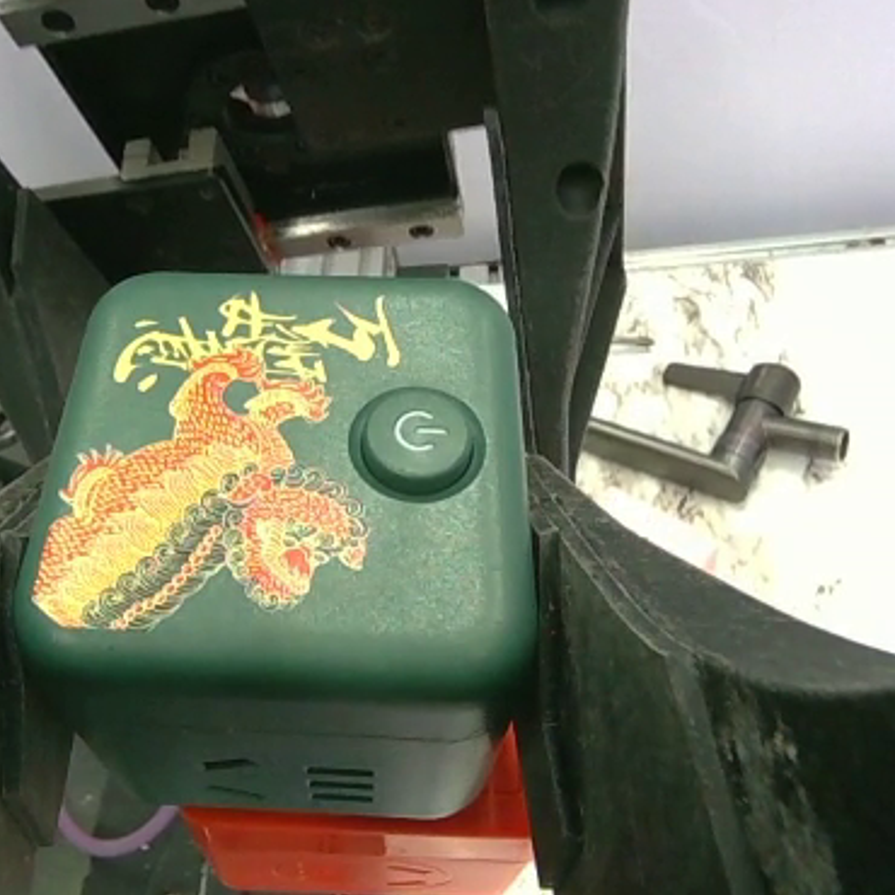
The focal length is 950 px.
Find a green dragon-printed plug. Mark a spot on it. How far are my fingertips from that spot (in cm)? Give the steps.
Where the fingertips would meet: pixel (296, 474), depth ≈ 14.9 cm
Green dragon-printed plug: pixel (276, 615), depth ≈ 9.7 cm
Forward = object depth - fingertip depth = 9.7 - 14.9 = -5.2 cm
Right of the fingertips ≈ 0.0 cm
Down from the fingertips ≈ 0.8 cm
Straight-line distance = √(forward² + right² + down²) = √((-5.2)² + 0.0² + 0.8²) = 5.3 cm
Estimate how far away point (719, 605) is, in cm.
8.5
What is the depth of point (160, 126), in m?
0.200
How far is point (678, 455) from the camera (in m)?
0.526
